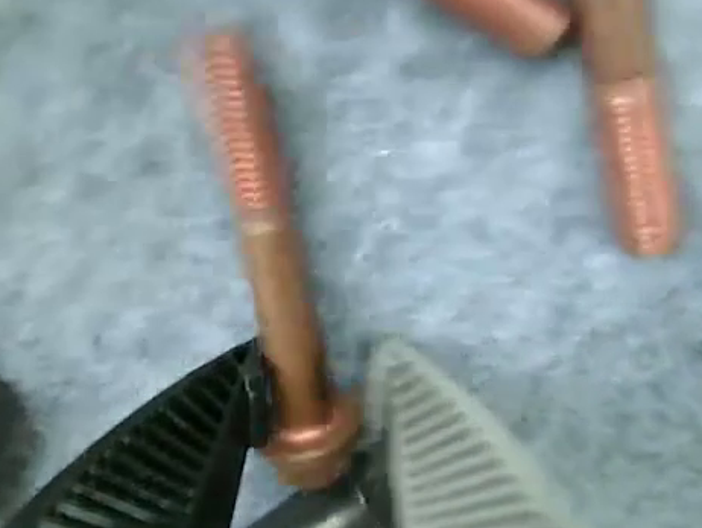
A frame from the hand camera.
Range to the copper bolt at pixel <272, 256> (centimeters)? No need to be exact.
approx. 11 centimeters
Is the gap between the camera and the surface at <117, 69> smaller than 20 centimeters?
yes
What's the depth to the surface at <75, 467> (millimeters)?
approx. 91 millimeters
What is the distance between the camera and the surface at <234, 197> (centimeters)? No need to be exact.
approx. 10 centimeters
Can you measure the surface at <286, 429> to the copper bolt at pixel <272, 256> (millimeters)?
approx. 29 millimeters
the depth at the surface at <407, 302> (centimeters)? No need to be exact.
approx. 12 centimeters
